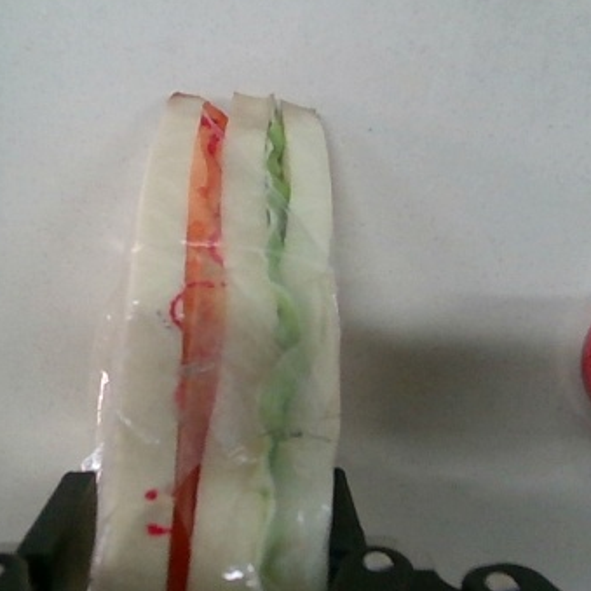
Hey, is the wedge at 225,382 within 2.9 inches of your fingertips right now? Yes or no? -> Yes.
